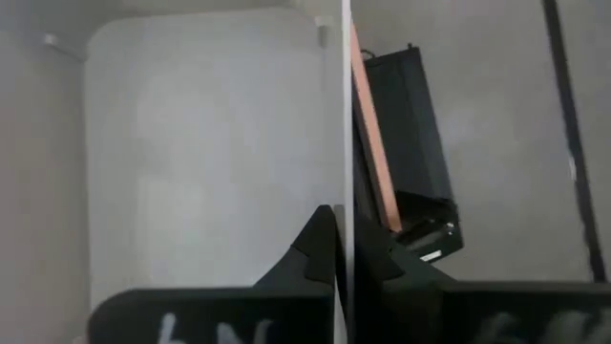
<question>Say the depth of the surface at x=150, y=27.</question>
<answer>About 15.6 centimetres.</answer>
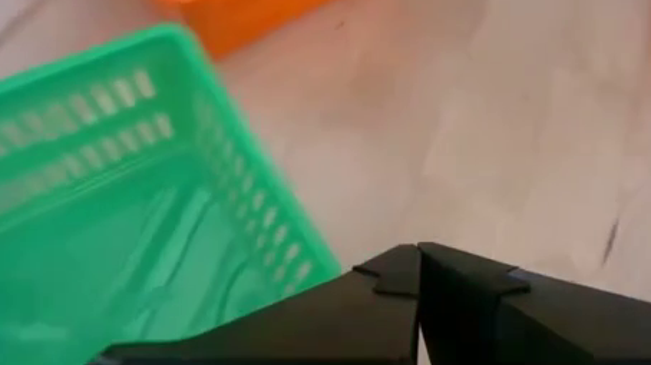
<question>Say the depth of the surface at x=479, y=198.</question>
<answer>About 20.5 centimetres.</answer>
